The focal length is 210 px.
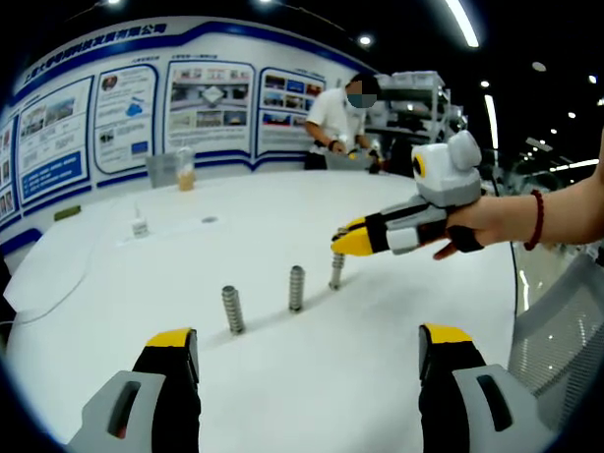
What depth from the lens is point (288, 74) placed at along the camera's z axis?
2.05 m

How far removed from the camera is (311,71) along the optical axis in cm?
219.1

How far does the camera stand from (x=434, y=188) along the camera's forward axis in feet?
0.58

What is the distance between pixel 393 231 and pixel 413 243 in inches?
0.93

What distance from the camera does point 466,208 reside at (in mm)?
168

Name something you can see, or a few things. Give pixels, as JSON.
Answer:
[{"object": "red bead bracelet", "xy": [539, 223]}]

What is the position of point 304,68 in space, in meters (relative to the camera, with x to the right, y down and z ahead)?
(0.025, -2.041, 2.121)

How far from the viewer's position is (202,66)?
1461 mm

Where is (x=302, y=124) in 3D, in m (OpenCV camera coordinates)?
(0.004, -1.316, 2.458)

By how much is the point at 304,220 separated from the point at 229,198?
0.30 m

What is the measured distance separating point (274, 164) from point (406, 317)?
245.6cm

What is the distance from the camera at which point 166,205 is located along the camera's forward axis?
56.4 cm

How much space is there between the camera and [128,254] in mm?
294

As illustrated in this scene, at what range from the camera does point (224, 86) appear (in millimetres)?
1711

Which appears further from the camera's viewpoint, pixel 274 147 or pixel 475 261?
pixel 274 147

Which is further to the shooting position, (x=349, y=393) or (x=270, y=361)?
(x=270, y=361)

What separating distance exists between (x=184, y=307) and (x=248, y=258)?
13.6 cm

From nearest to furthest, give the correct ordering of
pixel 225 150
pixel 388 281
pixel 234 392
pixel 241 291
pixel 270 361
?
pixel 234 392
pixel 270 361
pixel 241 291
pixel 388 281
pixel 225 150
